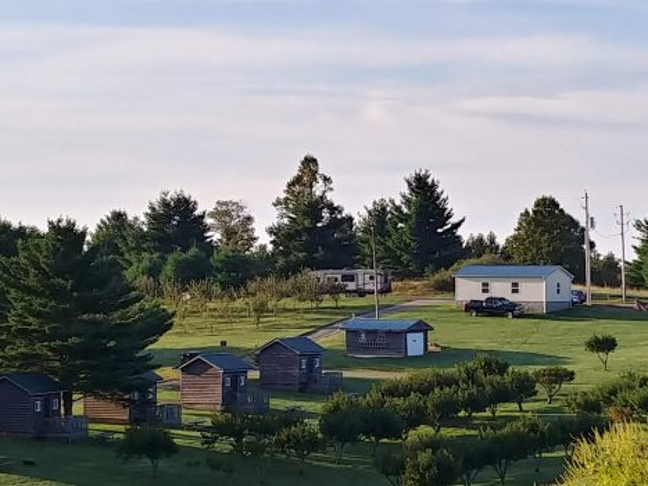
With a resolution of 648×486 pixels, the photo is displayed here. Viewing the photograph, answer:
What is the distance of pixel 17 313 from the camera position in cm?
6378

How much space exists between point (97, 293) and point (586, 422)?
24822 millimetres

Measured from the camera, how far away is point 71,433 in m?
58.1

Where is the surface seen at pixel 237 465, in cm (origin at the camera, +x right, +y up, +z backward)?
(-349, -906, -5283)

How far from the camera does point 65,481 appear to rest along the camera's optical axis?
48.3 m

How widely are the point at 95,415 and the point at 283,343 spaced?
13658 mm

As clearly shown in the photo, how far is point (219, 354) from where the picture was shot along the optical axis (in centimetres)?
6945

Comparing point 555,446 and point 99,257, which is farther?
point 99,257

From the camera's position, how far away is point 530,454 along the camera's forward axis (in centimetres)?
5411

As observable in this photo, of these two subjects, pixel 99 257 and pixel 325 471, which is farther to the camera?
pixel 99 257

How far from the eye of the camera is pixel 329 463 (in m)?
54.9

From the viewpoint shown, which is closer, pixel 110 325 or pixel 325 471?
pixel 325 471

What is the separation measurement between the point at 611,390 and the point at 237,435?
18.9 metres

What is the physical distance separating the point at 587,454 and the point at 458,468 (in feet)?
62.5

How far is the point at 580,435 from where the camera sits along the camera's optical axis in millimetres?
51352

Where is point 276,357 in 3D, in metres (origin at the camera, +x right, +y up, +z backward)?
(-2.75, -6.71, -75.92)

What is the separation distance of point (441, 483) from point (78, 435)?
20.6m

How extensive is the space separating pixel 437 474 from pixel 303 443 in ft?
30.5

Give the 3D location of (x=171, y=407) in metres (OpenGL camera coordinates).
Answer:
(-7.48, -8.08, -63.97)

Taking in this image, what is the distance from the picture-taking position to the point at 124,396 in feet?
208

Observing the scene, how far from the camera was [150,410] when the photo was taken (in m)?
63.7
